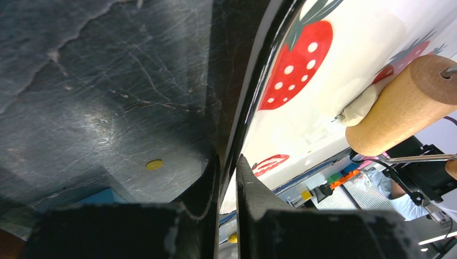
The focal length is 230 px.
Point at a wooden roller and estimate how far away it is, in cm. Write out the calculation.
Pixel: (416, 101)
Endpoints: (390, 82), (418, 130)
Span in the image = √((418 − 390)² + (130 − 82)²) = 56 px
True span ≈ 4.1 cm
Distance = focal length × true span ÷ span in the image = 230 × 4.1 ÷ 56 = 16.8 cm
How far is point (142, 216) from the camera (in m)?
0.035
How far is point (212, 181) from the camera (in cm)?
10.0
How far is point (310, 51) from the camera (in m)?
0.097
